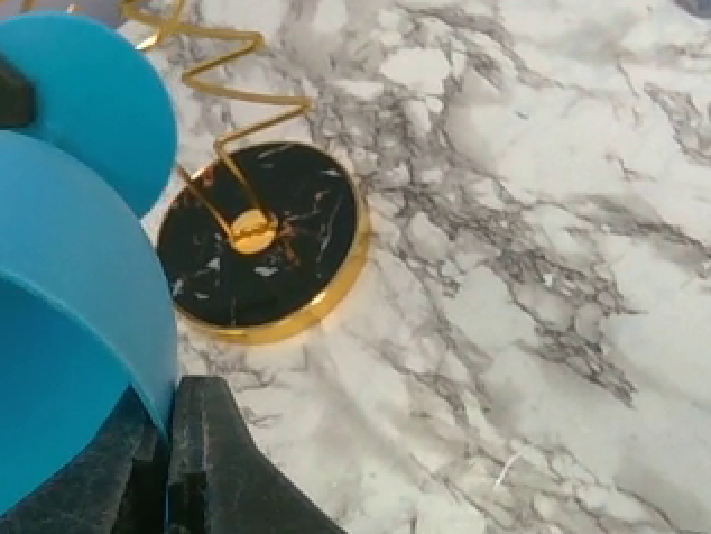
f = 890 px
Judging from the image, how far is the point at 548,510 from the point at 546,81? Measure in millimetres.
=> About 293 millimetres.
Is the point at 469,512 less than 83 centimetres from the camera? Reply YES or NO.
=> YES
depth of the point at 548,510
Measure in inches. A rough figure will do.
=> Estimated at 19 inches.
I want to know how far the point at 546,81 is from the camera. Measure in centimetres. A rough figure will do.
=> About 63 centimetres from the camera.
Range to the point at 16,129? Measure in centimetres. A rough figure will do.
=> The depth is 24 centimetres.
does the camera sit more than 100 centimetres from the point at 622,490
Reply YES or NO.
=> NO
